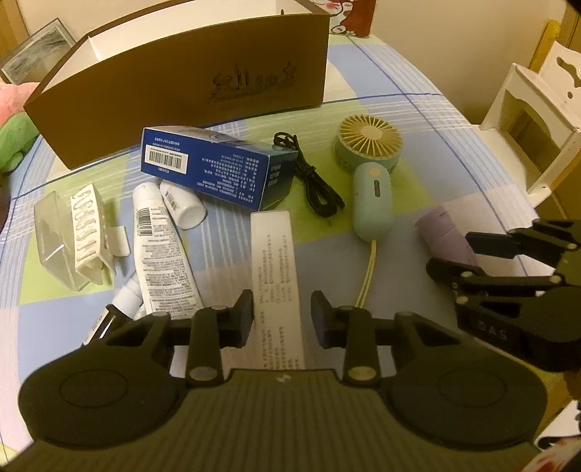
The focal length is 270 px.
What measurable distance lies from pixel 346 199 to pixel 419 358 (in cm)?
18.5

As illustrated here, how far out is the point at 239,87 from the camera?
0.256 metres

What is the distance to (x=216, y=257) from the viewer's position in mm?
210

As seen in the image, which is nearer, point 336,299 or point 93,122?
point 336,299

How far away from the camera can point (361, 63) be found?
0.363 meters

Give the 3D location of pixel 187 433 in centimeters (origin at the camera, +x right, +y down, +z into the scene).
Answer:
(-1.9, 4.0, 4.0)

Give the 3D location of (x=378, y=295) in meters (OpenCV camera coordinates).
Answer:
(0.071, 0.049, 0.190)

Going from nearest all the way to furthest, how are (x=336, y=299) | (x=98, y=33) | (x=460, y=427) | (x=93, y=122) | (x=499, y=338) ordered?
(x=460, y=427) → (x=499, y=338) → (x=336, y=299) → (x=93, y=122) → (x=98, y=33)

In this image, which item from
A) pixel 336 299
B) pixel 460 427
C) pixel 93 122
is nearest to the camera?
pixel 460 427

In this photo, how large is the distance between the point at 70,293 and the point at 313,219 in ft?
0.782

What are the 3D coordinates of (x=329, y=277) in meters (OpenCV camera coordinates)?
(0.034, 0.036, 0.199)

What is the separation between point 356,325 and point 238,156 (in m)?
0.133

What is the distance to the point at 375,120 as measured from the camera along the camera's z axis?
0.799ft

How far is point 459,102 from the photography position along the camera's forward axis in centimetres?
93.9

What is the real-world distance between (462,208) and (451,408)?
24.0 centimetres

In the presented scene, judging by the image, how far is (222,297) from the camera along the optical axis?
193 millimetres

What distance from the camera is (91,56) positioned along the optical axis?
308 millimetres

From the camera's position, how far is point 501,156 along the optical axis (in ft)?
2.388

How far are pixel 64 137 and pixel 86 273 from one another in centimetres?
18.9

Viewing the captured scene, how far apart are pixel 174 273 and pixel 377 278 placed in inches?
6.04

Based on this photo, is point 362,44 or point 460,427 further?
point 362,44

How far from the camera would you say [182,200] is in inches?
8.13
